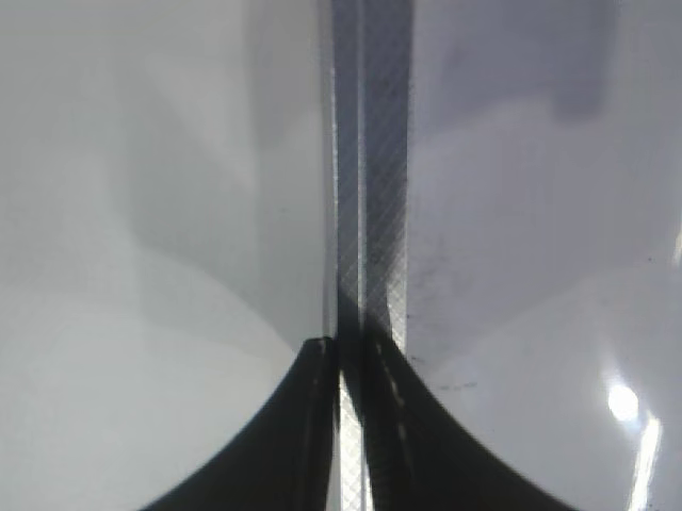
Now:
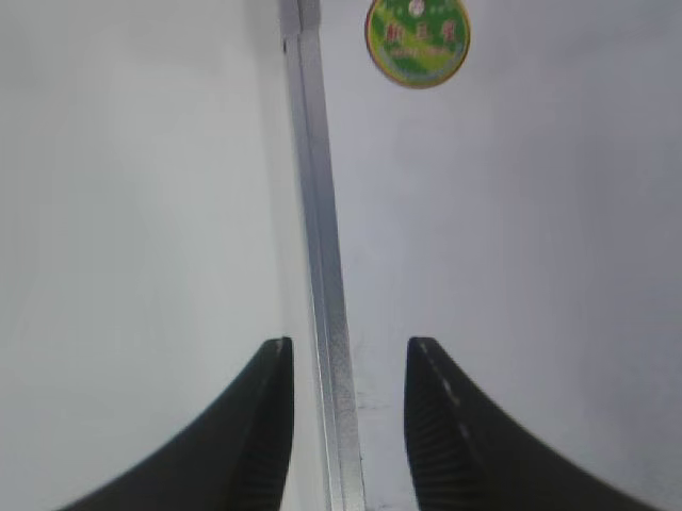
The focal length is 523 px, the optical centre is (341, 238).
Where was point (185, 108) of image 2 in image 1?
out of view
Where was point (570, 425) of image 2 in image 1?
out of view
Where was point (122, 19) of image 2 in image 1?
out of view
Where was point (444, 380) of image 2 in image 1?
on the gripper
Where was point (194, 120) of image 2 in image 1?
out of view
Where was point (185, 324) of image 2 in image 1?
[44, 183]
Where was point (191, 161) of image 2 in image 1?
out of view
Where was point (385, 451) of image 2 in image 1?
hidden
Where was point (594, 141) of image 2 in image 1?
out of view
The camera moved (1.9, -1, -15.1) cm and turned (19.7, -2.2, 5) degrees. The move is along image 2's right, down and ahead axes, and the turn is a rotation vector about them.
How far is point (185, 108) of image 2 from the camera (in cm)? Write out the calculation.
Match in image 1: out of view, so can't triangulate
Estimated depth ≈ 26.6 cm
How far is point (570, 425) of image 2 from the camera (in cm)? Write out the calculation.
Match in image 1: out of view, so can't triangulate
Estimated depth ≈ 27.8 cm
